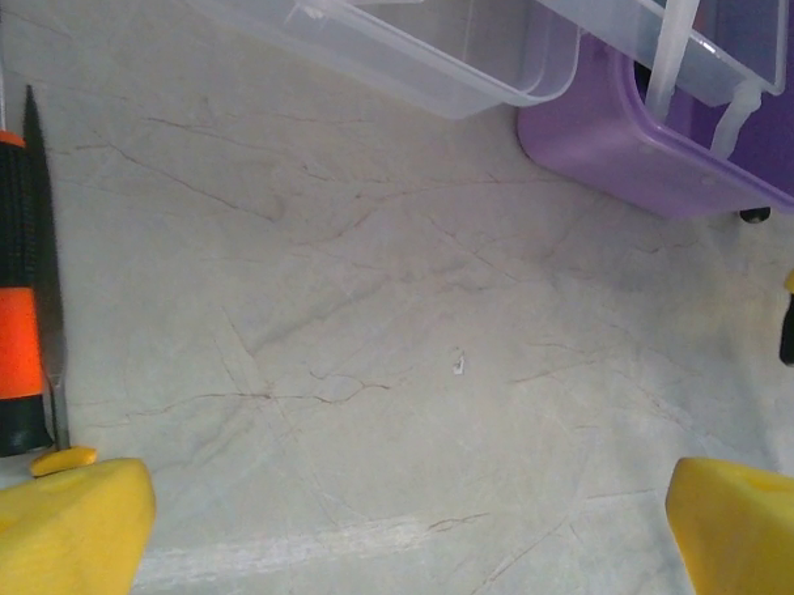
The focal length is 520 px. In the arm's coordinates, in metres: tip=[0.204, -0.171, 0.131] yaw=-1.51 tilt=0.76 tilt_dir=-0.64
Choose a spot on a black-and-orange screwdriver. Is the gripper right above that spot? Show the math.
Black-and-orange screwdriver: at (18, 305)
Spot straight below the gripper: (247, 415)
Error right in the image ≈ -0.070 m
Error up in the image ≈ 0.038 m
Image right, in the arm's axes = (cos(yaw), sin(yaw)) = (cos(-1.51), sin(-1.51)) = (0.061, -0.998)
Image up, in the arm's axes = (-sin(yaw), cos(yaw)) = (0.998, 0.061)
Move = error right × image right + error up × image up = -0.070 × (0.061, -0.998) + 0.038 × (0.998, 0.061) = (0.034, 0.072) m
New position = tip + move = (0.204, -0.171) + (0.034, 0.072) = (0.238, -0.099) m
Distance to move = √(0.034² + 0.072²) = 0.080 m
Lined up (within 0.02 m)? 0.080 ≥ 0.02, so no
